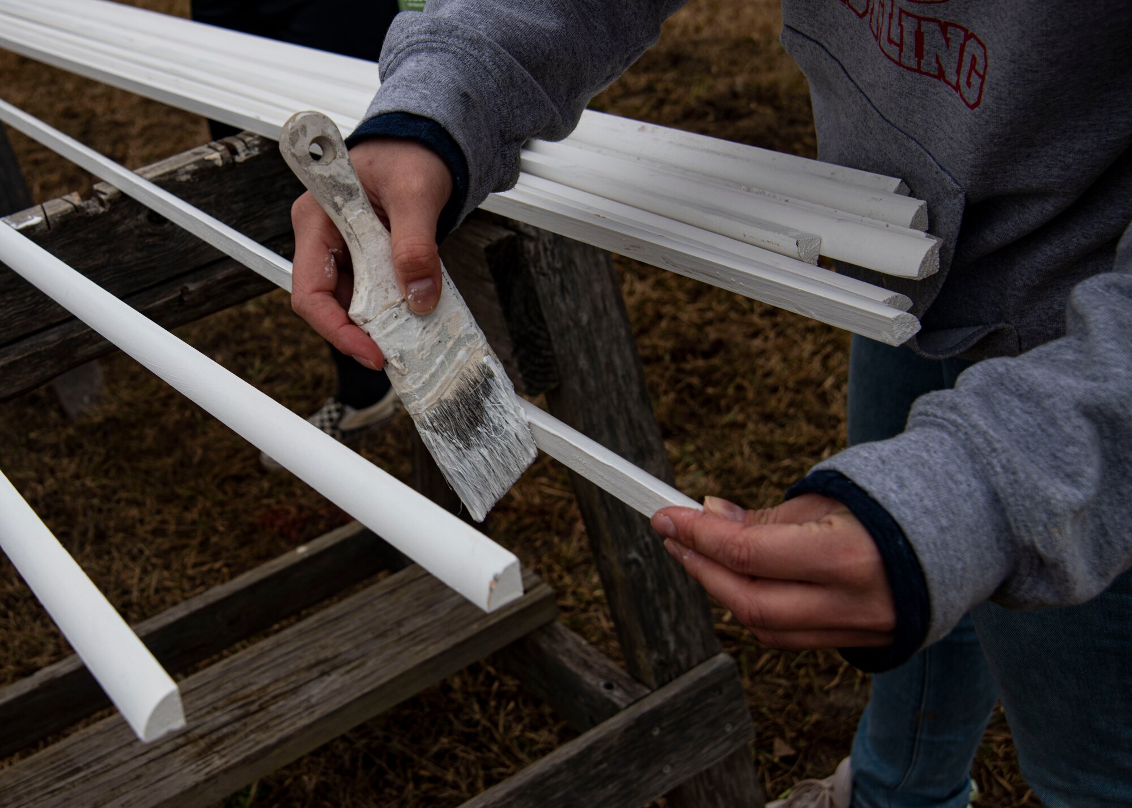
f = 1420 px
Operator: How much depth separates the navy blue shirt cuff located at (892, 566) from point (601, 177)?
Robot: 28.5 cm
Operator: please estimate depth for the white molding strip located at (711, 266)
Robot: 74.5 cm
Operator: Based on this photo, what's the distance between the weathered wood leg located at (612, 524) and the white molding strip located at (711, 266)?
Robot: 35.6 cm
